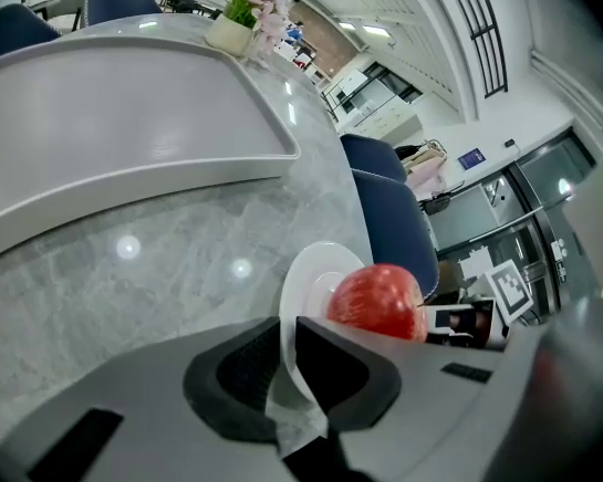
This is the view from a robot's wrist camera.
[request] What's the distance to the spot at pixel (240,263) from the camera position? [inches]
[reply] Close to 4.0 in.
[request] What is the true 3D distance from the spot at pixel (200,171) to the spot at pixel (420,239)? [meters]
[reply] Approximately 0.405 m.
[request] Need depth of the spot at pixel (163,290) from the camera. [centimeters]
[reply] Depth: 6.6 cm.
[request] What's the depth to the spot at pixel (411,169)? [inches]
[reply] Its depth is about 92.4 in.
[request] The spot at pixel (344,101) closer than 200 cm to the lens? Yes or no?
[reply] no
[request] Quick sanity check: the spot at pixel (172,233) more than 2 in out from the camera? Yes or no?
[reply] yes
